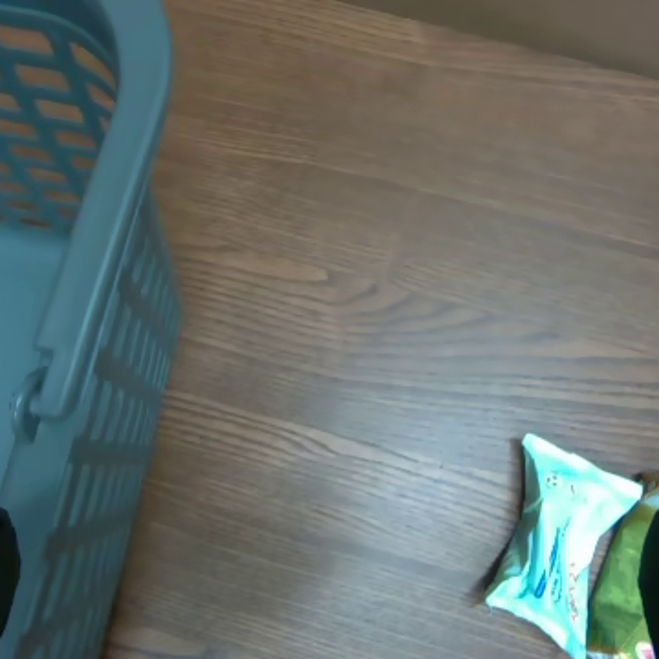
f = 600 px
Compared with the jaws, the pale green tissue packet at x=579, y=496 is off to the right.
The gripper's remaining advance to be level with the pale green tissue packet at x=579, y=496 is 24.4 cm.
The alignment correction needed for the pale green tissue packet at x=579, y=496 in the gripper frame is 17.8 cm right and 20.8 cm down.
